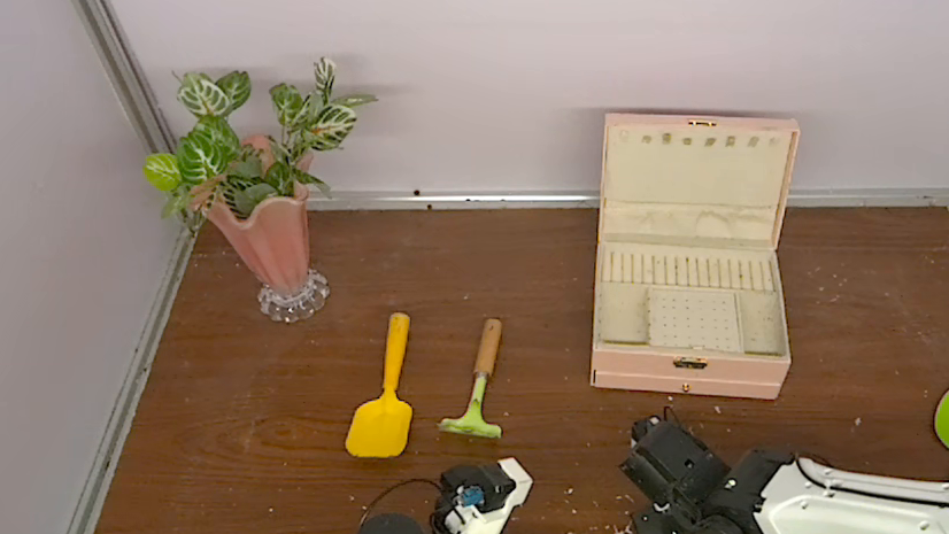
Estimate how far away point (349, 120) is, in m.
0.939
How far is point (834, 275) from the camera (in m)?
1.152
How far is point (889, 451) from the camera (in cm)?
98.3
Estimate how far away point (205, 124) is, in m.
0.911
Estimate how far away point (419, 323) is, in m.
1.087
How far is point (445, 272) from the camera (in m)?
1.164
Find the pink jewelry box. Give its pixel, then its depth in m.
(693, 288), 1.049 m
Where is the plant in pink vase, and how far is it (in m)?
(259, 190), 0.966 m
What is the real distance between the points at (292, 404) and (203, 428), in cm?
10.6
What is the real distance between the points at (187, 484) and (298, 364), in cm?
19.1
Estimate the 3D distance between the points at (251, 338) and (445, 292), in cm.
26.2
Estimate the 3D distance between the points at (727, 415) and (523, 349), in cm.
26.8
